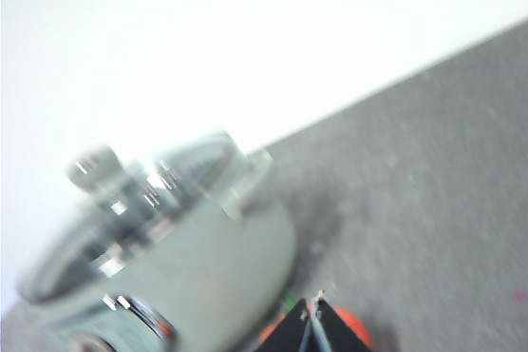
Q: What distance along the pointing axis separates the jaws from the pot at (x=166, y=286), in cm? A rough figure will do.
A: 18cm.
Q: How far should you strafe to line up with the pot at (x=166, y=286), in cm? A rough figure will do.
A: Left by 11cm.
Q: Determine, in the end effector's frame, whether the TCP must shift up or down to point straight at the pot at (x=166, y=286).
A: Down.
